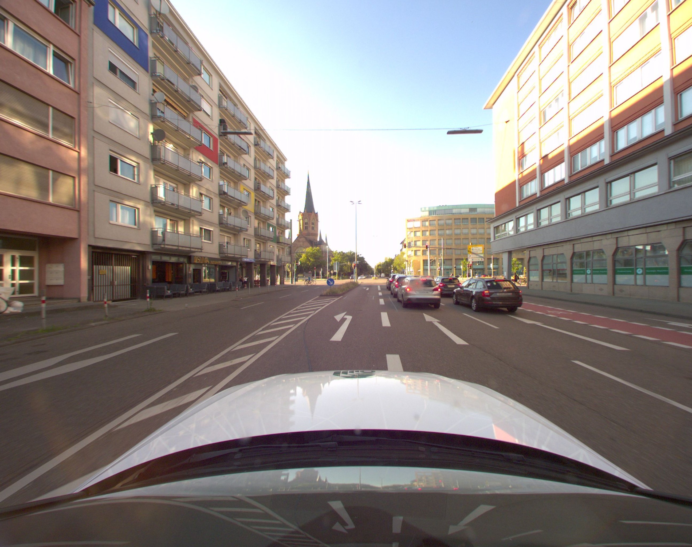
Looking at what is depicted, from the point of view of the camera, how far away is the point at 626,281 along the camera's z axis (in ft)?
51.1

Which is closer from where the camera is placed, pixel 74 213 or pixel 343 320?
pixel 343 320

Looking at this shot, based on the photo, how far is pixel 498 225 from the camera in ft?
99.7

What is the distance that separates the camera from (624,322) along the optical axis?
874 cm

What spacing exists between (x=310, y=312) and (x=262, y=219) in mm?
27173

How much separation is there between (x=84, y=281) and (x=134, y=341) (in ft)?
33.1

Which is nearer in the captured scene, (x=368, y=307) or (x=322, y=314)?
(x=322, y=314)

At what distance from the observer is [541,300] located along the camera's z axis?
16.3 meters

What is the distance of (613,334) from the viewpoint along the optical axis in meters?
7.00

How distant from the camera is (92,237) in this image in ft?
44.4

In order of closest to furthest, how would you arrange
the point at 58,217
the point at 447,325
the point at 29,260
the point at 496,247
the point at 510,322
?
1. the point at 447,325
2. the point at 510,322
3. the point at 58,217
4. the point at 29,260
5. the point at 496,247

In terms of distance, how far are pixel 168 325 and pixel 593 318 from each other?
15.2m

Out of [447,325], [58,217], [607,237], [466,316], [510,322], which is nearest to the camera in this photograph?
[447,325]

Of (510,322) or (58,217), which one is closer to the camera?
(510,322)

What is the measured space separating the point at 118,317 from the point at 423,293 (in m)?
12.5

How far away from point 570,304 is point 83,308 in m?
24.0

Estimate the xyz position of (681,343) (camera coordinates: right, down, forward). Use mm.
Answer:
(7711, 1651, 6046)

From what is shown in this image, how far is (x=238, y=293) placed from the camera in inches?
892

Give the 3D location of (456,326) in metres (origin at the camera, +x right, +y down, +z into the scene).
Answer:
(3.19, 1.64, 7.84)

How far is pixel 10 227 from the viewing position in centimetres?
1036

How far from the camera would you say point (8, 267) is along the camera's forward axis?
38.6 ft

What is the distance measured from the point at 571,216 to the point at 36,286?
3369 centimetres

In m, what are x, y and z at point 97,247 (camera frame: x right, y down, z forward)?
(-13.97, -1.31, 14.26)
